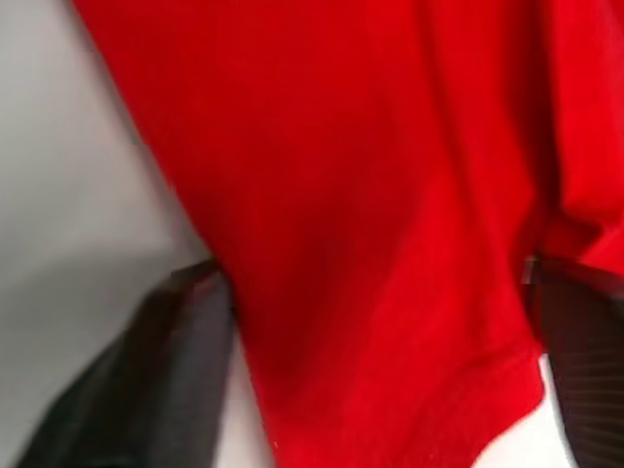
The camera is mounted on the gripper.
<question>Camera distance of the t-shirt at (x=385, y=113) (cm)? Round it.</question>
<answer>11</answer>
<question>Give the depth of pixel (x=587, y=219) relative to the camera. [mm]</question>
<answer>138</answer>
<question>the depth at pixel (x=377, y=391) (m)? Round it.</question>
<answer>0.11</answer>
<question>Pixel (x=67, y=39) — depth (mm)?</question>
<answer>82</answer>
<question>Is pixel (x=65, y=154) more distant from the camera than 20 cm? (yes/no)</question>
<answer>No.</answer>
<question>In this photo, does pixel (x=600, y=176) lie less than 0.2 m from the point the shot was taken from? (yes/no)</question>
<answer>Yes.</answer>
